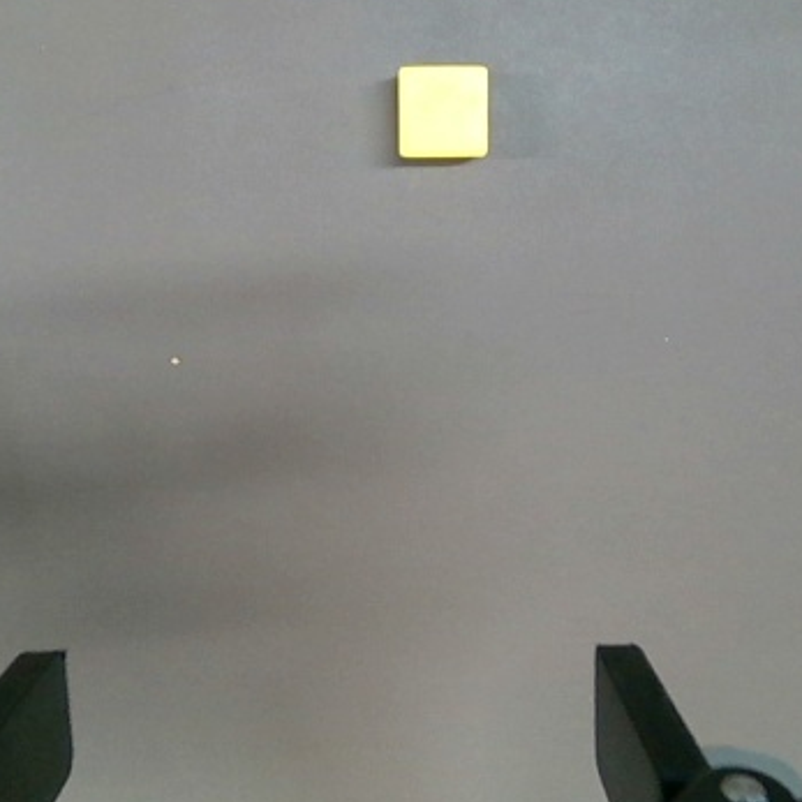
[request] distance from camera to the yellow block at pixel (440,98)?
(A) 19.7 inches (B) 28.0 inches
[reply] A
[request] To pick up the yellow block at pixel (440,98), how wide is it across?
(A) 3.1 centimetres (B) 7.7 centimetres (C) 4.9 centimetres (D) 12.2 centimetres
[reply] C
